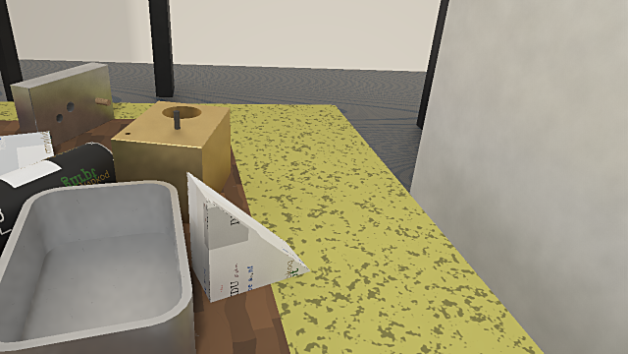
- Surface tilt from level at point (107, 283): 0°
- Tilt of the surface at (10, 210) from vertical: 32°
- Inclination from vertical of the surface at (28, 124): 0°
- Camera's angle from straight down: 63°
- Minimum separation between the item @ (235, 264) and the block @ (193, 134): 5.0 centimeters
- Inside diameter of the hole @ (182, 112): 3.6 centimeters
